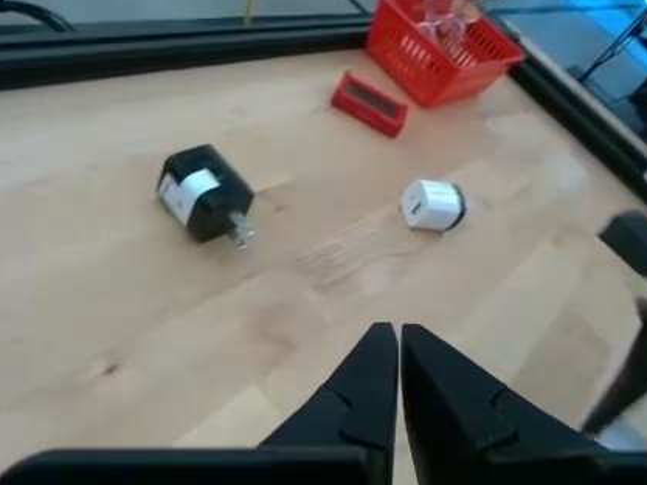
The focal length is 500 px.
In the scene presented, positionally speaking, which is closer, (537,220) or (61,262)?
(61,262)

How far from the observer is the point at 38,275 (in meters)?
0.223

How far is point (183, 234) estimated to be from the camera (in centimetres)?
26.8

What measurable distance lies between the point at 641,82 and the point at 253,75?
3335 mm

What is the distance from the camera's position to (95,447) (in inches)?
7.77

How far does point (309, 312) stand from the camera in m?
0.271

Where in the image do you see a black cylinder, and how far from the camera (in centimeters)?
(204, 196), 24.8 centimeters

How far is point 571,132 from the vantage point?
59.7cm

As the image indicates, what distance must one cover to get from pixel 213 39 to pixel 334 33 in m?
0.131

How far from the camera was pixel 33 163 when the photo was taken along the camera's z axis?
25.6 centimetres

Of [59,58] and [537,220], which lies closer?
[59,58]

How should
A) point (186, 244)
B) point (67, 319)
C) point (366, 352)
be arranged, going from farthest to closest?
point (186, 244), point (67, 319), point (366, 352)

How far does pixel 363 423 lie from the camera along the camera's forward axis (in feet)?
0.208

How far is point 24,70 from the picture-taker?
0.282 m

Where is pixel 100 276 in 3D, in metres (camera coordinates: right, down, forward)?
(-0.102, 0.016, 0.234)

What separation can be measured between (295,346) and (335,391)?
184mm

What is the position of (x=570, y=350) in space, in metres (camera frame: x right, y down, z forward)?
(0.175, 0.077, 0.344)

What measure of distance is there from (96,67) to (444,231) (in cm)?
24.9
